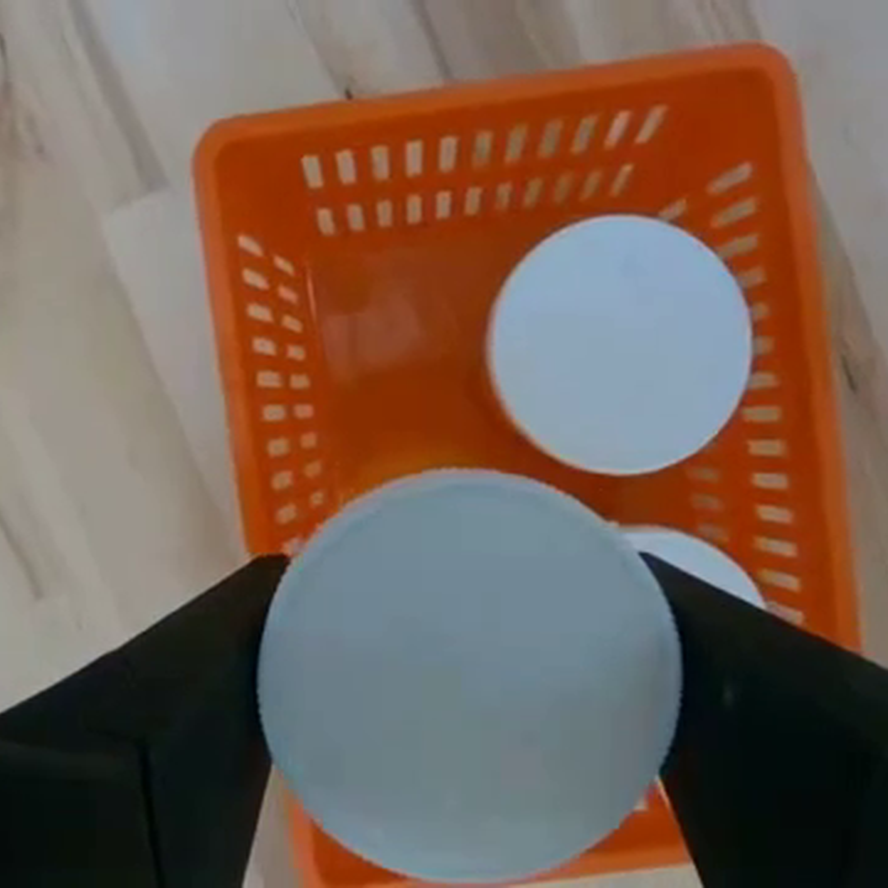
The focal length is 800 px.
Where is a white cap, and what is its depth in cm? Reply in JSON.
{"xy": [620, 312], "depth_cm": 13.7}
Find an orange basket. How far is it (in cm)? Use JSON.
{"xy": [378, 201], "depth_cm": 17.9}
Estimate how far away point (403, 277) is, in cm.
20.3
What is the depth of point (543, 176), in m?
0.176
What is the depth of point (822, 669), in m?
0.071
